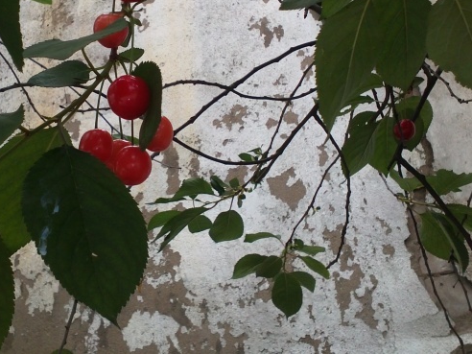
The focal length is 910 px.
width of the green leaf at 85,228 (m)? 0.039
Does the red cherry at 129,97 measure less than 0.009 m from side to side? Answer yes or no. No.
For the green leaf at 85,228 and the red cherry at 129,97, whose distance to the camera is larger? red cherry
Can you estimate how far the green leaf at 85,228 is from the red cherry at 129,97 (m)? 0.084
